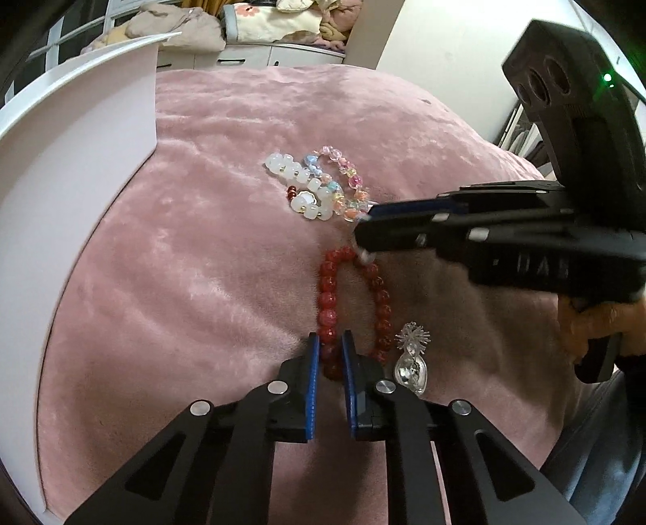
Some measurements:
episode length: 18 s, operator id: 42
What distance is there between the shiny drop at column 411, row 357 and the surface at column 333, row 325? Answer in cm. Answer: 4.8
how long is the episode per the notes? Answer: The episode is 18 s long.
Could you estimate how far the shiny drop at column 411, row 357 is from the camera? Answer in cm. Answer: 12.4
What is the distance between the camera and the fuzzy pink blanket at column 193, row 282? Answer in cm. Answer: 11.0
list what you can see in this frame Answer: Beaded bracelets with a clear pendant on a plush surface, two black grippers, a hand, and some cabinets with fabric on top in the background.
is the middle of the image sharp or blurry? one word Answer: Sharp
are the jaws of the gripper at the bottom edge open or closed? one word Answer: Open
